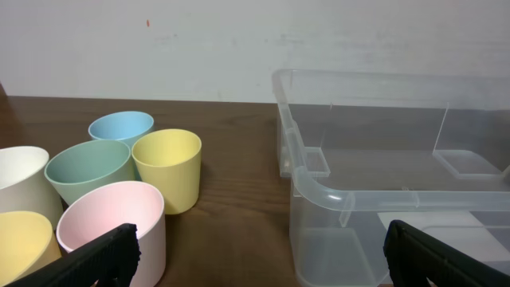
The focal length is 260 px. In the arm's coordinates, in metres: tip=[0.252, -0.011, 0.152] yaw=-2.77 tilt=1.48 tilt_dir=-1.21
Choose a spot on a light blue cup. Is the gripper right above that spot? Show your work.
Light blue cup: pixel (124, 126)
Spot straight below the gripper: below the picture
Offset right in the picture ≈ -0.178 m
Offset up in the picture ≈ 0.255 m
Picture right, in the arm's axes = (cos(yaw), sin(yaw)) = (cos(-2.77), sin(-2.77)) = (-0.932, -0.363)
Picture up, in the arm's axes = (-sin(yaw), cos(yaw)) = (0.363, -0.932)
Move = offset right × picture right + offset up × picture up = -0.178 × (-0.932, -0.363) + 0.255 × (0.363, -0.932) = (0.258, -0.173) m
Goal = tip + move = (0.252, -0.011) + (0.258, -0.173) = (0.510, -0.184) m
Length of the move = √(0.258² + (-0.173)²) = 0.311 m
Lined up (within 0.02 m)? 0.311 ≥ 0.02, so no
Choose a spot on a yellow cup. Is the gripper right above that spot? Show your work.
Yellow cup: pixel (167, 151)
Spot straight below the gripper: below the picture
Offset right in the picture ≈ -0.106 m
Offset up in the picture ≈ 0.214 m
Picture right, in the arm's axes = (cos(yaw), sin(yaw)) = (cos(-2.77), sin(-2.77)) = (-0.932, -0.363)
Picture up, in the arm's axes = (-sin(yaw), cos(yaw)) = (0.363, -0.932)
Move = offset right × picture right + offset up × picture up = -0.106 × (-0.932, -0.363) + 0.214 × (0.363, -0.932) = (0.176, -0.161) m
Goal = tip + move = (0.252, -0.011) + (0.176, -0.161) = (0.428, -0.172) m
Length of the move = √(0.176² + (-0.161)²) = 0.239 m
Lined up (within 0.02 m)? 0.239 ≥ 0.02, so no
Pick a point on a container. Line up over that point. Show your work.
Container: pixel (394, 143)
Spot straight below the gripper: below the picture
Offset right in the picture ≈ 0.250 m
Offset up in the picture ≈ 0.322 m
Picture right, in the arm's axes = (cos(yaw), sin(yaw)) = (cos(-2.77), sin(-2.77)) = (-0.932, -0.363)
Picture up, in the arm's axes = (-sin(yaw), cos(yaw)) = (0.363, -0.932)
Move = offset right × picture right + offset up × picture up = 0.250 × (-0.932, -0.363) + 0.322 × (0.363, -0.932) = (-0.116, -0.391) m
Goal = tip + move = (0.252, -0.011) + (-0.116, -0.391) = (0.136, -0.402) m
Length of the move = √((-0.116)² + (-0.391)²) = 0.408 m
Lined up already (within 0.02 m)? 0.408 ≥ 0.02, so no
